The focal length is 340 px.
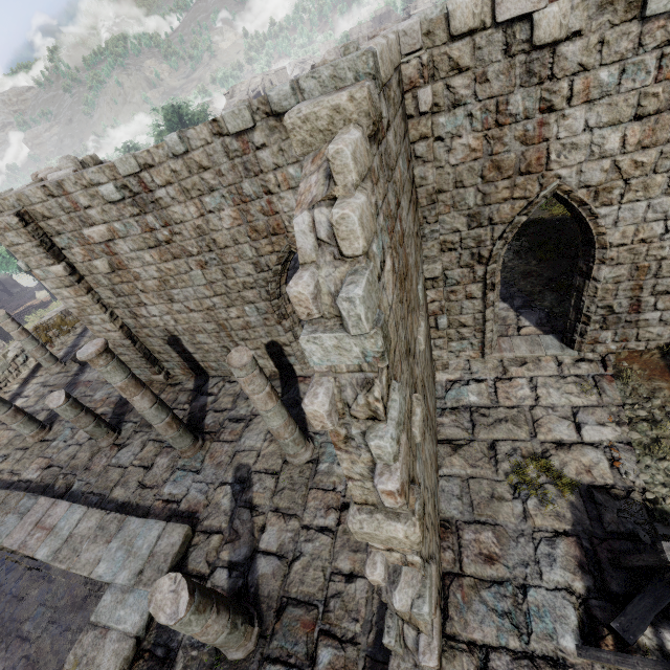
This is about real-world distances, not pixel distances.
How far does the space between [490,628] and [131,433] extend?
34.8 feet

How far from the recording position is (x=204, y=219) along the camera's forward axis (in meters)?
7.78

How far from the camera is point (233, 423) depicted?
387 inches

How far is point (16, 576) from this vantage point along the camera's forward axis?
830 centimetres

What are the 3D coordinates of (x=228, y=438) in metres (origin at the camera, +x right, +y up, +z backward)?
(-3.00, -2.91, -9.45)

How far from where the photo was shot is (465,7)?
4.56 meters

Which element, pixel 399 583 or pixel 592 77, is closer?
pixel 399 583

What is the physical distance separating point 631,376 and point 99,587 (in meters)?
12.6

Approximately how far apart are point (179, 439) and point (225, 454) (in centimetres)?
128

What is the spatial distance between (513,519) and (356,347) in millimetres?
5364

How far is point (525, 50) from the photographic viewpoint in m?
4.73

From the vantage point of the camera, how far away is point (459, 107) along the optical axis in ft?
17.5

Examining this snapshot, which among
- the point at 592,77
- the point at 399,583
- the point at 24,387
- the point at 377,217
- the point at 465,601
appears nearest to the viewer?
the point at 377,217

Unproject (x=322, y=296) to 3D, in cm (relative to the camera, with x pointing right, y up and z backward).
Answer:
(-11, 34, -295)

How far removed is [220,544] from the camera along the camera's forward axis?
7148mm

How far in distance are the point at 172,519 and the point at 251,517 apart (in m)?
2.12

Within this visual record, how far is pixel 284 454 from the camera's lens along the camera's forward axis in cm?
840

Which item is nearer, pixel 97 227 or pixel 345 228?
pixel 345 228

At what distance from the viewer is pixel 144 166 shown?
726 centimetres

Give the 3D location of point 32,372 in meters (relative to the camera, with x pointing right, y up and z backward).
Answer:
(-14.76, -1.82, -16.38)

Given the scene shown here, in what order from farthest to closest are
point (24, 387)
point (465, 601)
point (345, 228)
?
point (24, 387), point (465, 601), point (345, 228)

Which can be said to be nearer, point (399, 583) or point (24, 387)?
point (399, 583)

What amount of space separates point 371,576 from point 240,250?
7.00 metres
